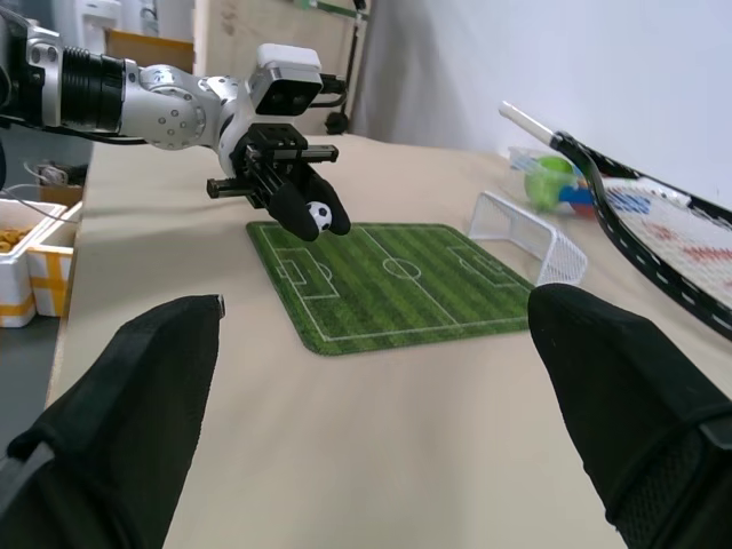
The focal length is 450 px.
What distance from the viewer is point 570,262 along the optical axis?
1.384ft

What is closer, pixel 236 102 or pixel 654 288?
pixel 236 102

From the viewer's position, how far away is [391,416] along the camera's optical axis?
0.234m

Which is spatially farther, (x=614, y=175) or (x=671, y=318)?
(x=614, y=175)

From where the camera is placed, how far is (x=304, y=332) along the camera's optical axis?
285 millimetres

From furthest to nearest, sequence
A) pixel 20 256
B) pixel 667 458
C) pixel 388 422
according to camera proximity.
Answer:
pixel 20 256 → pixel 388 422 → pixel 667 458

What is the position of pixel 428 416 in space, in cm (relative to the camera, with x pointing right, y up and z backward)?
(3.7, -7.6, -23.9)

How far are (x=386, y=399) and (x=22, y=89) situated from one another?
0.319m

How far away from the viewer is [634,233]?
0.444 meters

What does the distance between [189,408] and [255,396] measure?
153 millimetres

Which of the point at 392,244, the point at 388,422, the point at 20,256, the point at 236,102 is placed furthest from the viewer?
the point at 20,256

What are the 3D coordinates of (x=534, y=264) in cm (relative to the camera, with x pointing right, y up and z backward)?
(18.2, 0.9, -46.6)

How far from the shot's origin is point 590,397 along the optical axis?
78 millimetres

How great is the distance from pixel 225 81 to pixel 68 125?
132 millimetres

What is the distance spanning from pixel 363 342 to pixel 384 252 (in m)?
0.148

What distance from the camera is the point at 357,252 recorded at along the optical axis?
1.333ft

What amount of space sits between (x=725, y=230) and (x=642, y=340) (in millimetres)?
634

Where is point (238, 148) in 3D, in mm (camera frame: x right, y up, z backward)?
(-97, 101, -362)

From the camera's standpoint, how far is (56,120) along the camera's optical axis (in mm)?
324

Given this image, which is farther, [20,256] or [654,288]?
[20,256]

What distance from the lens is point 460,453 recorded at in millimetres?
219

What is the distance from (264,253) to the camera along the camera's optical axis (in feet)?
1.215
